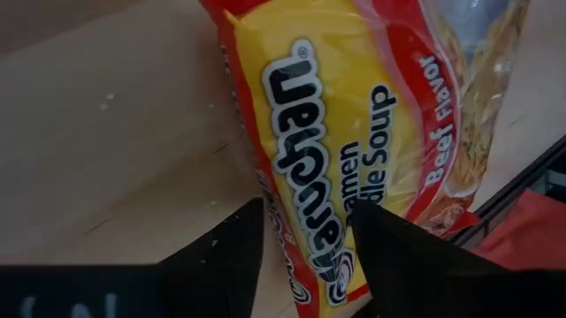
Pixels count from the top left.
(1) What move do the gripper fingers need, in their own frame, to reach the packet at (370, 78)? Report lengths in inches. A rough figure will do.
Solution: right 1in, up 2in, back 1in
